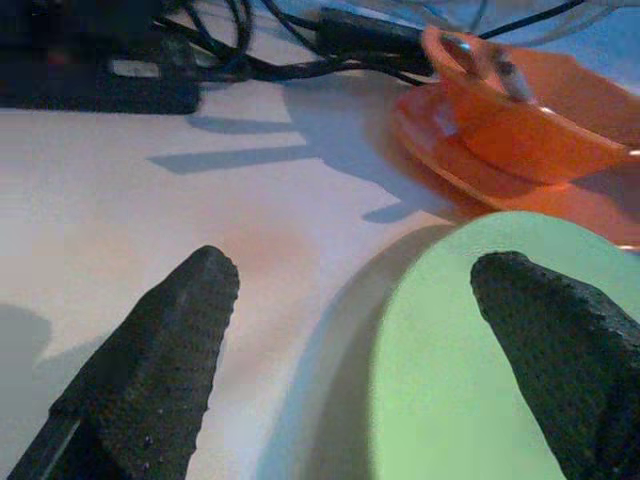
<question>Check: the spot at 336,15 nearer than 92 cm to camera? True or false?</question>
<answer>True.</answer>
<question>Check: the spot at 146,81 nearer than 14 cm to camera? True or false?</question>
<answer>False.</answer>
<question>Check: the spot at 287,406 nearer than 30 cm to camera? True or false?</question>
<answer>True.</answer>
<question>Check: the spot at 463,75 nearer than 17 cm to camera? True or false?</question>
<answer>False.</answer>
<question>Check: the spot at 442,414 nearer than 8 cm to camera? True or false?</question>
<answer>False.</answer>
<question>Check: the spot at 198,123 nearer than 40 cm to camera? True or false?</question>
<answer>True.</answer>
